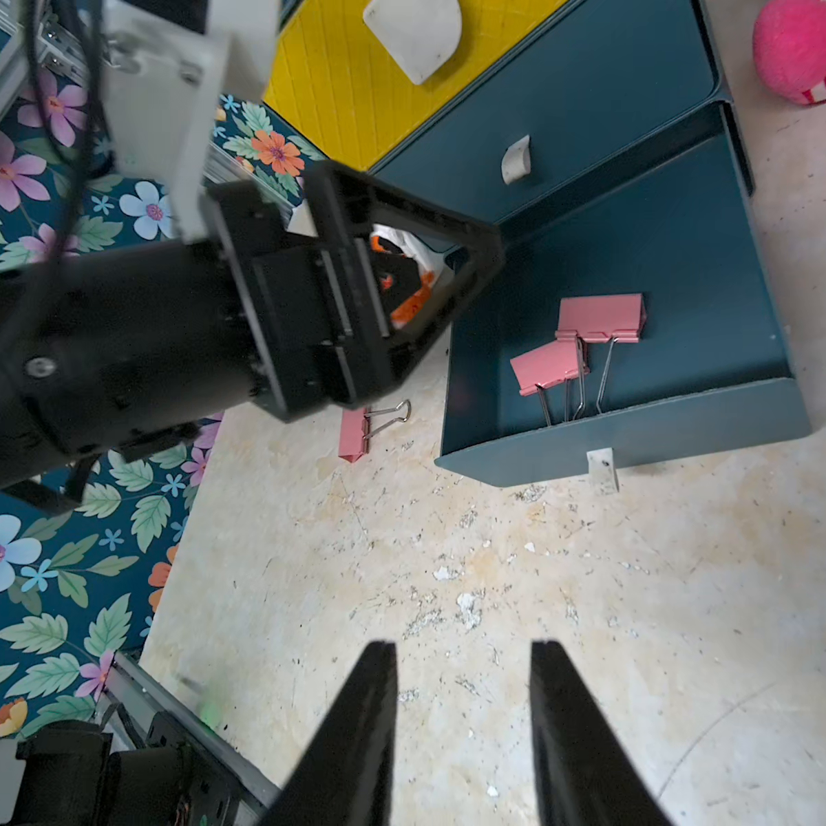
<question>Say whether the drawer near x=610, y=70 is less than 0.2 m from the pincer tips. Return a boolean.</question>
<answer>false</answer>
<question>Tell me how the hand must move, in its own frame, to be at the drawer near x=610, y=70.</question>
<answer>0.069 m to the right; 0.120 m up; 0.192 m forward</answer>
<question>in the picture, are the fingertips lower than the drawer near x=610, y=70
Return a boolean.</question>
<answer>true</answer>
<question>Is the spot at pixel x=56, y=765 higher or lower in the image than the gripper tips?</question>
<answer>lower</answer>
